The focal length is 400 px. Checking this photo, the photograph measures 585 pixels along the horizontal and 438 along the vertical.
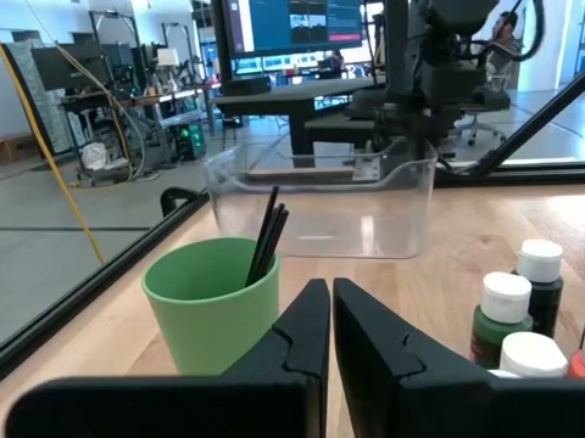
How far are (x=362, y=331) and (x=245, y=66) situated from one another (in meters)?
1.317

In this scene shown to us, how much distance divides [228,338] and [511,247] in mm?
401

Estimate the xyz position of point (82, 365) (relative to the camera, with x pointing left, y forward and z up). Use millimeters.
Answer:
(190, 351, -133)

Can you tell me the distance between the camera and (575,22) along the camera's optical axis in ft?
13.649

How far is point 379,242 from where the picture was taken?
474 mm

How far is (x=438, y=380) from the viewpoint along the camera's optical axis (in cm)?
5.6

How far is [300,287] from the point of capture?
0.443m

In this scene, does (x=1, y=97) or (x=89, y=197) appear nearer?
(x=89, y=197)

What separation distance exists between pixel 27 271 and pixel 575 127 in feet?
15.707

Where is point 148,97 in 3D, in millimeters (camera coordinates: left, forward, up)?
(1655, 4505, 1388)

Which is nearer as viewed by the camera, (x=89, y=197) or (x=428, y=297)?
(x=428, y=297)

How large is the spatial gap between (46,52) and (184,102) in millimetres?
1630

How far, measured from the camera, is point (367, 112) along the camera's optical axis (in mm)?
461

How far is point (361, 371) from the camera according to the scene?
7.5cm

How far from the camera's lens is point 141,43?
4.832 meters

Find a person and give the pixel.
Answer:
(506, 29)

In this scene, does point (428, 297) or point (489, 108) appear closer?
point (428, 297)

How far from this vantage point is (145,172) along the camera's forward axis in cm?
460.2
